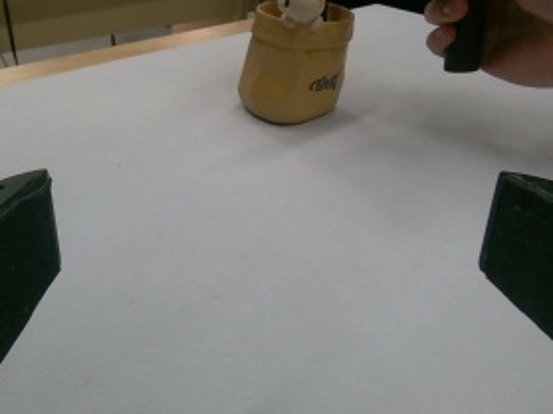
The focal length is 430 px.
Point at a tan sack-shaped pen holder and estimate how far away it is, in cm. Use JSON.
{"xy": [296, 60], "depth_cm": 30.5}
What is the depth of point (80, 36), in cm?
160.2
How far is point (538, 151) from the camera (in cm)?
31.8
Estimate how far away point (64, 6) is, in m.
1.515
